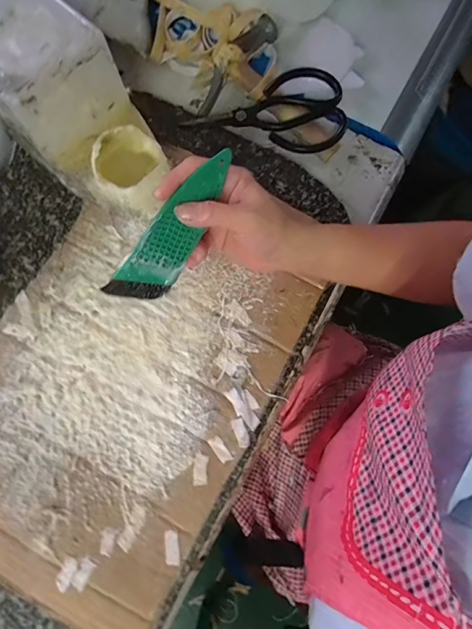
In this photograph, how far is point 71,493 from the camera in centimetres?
34.3

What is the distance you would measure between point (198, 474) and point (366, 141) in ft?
1.388

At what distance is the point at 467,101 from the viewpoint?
82.2 centimetres

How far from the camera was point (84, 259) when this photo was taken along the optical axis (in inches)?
15.66

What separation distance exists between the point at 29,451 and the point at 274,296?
0.903ft

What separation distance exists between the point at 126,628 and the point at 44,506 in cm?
12.4

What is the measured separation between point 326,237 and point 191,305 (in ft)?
0.493

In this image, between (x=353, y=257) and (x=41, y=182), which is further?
(x=41, y=182)

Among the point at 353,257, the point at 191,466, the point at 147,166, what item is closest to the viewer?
the point at 353,257

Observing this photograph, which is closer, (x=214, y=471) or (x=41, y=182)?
(x=214, y=471)

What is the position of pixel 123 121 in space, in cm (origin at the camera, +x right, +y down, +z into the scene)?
(-11.4, -19.6, 38.5)

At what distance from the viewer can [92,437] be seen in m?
0.354

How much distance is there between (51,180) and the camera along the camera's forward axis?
424 millimetres

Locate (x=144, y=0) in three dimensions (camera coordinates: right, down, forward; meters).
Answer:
(-0.105, -0.359, 0.435)

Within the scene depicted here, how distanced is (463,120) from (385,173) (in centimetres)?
55.9

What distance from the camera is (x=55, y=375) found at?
1.202 ft

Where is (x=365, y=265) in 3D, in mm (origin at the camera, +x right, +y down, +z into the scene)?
(111, -42, 325)

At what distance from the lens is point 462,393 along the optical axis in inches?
8.83

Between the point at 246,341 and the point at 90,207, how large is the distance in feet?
0.731

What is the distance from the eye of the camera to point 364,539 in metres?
0.240

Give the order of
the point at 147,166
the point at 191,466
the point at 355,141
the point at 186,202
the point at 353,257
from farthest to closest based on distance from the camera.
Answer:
the point at 355,141 → the point at 147,166 → the point at 191,466 → the point at 353,257 → the point at 186,202

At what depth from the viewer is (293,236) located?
0.300m

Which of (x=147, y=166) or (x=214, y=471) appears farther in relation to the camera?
(x=147, y=166)
